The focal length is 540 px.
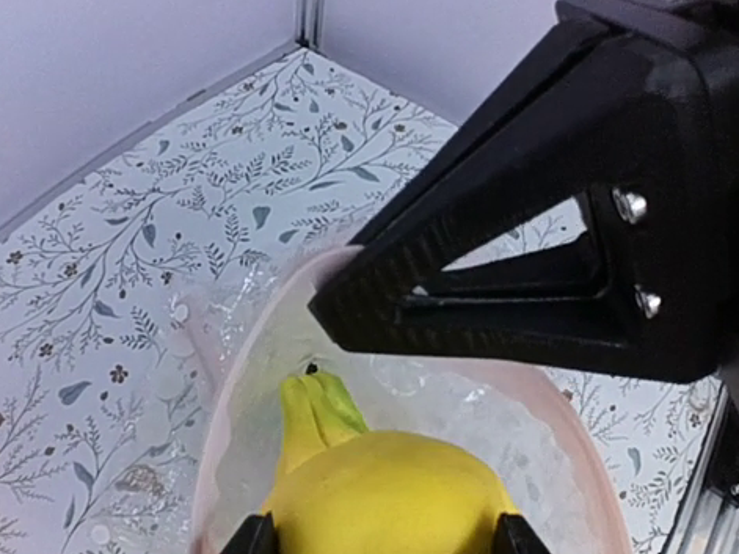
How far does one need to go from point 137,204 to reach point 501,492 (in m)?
0.533

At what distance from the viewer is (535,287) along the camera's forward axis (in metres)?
0.111

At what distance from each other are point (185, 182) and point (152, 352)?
0.683 feet

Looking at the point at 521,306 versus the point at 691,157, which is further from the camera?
the point at 521,306

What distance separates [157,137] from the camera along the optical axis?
603 millimetres

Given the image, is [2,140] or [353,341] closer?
[353,341]

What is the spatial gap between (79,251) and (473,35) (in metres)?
0.530

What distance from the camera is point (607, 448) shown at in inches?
17.19

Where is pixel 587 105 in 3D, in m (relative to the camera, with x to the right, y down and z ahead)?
(0.032, -0.025, 0.072)

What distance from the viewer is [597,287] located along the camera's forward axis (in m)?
0.108

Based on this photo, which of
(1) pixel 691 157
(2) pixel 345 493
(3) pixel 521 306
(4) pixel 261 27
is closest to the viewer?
(1) pixel 691 157

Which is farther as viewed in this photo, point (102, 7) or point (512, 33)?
point (512, 33)

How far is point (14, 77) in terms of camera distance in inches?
17.07

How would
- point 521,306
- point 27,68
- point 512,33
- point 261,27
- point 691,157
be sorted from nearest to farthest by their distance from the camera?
point 691,157
point 521,306
point 27,68
point 512,33
point 261,27

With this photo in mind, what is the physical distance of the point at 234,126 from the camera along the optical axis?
2.051ft

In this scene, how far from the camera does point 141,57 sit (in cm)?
56.3

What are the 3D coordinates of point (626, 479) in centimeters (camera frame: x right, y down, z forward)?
(23.0, 18.3, 42.0)

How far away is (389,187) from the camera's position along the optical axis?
59.0 centimetres

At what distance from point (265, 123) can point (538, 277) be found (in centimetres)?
57.6

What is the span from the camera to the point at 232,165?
1.919 ft

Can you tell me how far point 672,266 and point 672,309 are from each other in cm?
1.1

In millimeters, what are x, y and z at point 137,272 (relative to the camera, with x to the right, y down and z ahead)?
(-227, -4, 490)

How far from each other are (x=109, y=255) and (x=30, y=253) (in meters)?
0.095
